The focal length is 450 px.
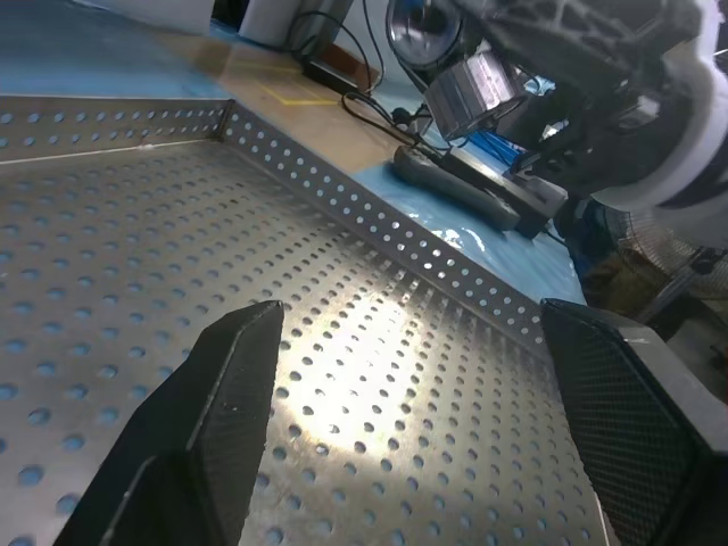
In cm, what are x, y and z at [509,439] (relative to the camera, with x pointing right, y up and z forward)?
(8.8, -9.9, 26.5)

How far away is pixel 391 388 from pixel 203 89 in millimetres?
425

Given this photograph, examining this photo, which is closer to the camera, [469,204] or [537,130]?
[537,130]

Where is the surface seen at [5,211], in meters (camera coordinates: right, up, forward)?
(-0.168, 0.030, 0.206)

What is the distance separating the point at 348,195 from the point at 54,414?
0.290m

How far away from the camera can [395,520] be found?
0.182 meters

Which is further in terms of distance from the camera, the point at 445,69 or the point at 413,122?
the point at 413,122

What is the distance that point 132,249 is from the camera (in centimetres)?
22.8

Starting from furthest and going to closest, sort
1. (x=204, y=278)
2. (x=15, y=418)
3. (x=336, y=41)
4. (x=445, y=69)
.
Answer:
(x=336, y=41) > (x=204, y=278) > (x=445, y=69) > (x=15, y=418)

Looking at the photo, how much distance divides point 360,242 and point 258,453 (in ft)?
0.990

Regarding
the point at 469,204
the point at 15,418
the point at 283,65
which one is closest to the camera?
the point at 15,418

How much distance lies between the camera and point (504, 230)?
659mm

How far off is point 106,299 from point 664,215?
0.263 metres

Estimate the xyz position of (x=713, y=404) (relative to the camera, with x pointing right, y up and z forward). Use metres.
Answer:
(0.049, -0.018, 0.061)

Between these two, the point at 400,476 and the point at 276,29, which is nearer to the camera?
the point at 400,476

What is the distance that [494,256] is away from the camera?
20.89 inches

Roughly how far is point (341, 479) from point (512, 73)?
17.9cm

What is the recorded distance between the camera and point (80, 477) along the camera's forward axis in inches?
5.24

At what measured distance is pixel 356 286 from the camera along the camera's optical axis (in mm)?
318

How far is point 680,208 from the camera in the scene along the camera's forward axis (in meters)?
0.204

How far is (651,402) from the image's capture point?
6.4 centimetres

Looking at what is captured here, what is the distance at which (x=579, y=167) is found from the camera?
19.6 cm

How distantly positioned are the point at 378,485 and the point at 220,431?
0.148m
